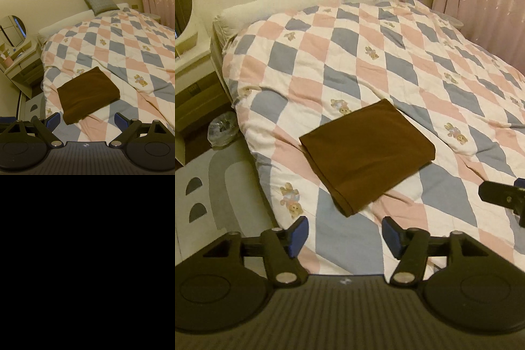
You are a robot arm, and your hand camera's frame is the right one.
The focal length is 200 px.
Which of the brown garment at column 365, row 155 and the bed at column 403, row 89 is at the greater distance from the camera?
The bed.
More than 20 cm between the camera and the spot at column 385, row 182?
Yep.
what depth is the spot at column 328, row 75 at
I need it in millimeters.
639 mm.
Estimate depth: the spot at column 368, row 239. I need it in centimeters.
37.5 cm.
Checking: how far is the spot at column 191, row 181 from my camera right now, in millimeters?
1080 mm.
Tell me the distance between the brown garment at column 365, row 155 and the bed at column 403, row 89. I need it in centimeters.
34.6 cm.
